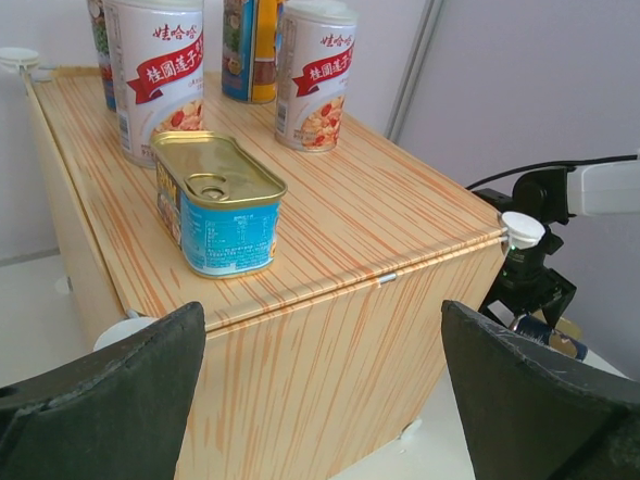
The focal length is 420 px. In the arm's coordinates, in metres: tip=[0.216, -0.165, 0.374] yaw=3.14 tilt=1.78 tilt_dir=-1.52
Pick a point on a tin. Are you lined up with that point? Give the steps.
Tin: pixel (220, 199)
Spot straight below the gripper: (295, 400)
Offset right in the image: about -0.050 m
Offset up in the image: about 0.079 m
Image right, in the arm's axes = (cos(yaw), sin(yaw)) = (cos(3.14), sin(3.14)) = (-1.000, 0.002)
Image up, in the arm's axes = (-sin(yaw), cos(yaw)) = (-0.002, -1.000)
Move = offset right * image right + offset up * image up = -0.050 * (-1.000, 0.002) + 0.079 * (-0.002, -1.000) = (0.050, -0.079) m
New position = tip + move = (0.216, -0.165) + (0.050, -0.079) = (0.266, -0.244) m
Distance to move = sqrt(0.050^2 + (-0.079)^2) = 0.093 m
Lined up (within 0.02 m)? 0.093 >= 0.02, so no
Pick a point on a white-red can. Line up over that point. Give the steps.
White-red can: pixel (154, 34)
Spot straight below the gripper: (295, 400)
Offset right in the image: about -0.121 m
Offset up in the image: about 0.204 m
Image right, in the arm's axes = (cos(yaw), sin(yaw)) = (cos(3.14), sin(3.14)) = (-1.000, 0.002)
Image up, in the arm's axes = (-sin(yaw), cos(yaw)) = (-0.002, -1.000)
Move = offset right * image right + offset up * image up = -0.121 * (-1.000, 0.002) + 0.204 * (-0.002, -1.000) = (0.121, -0.204) m
New position = tip + move = (0.216, -0.165) + (0.121, -0.204) = (0.337, -0.369) m
Distance to move = sqrt(0.121^2 + (-0.204)^2) = 0.237 m
Lined up to begin with (within 0.02 m)? 0.237 >= 0.02, so no
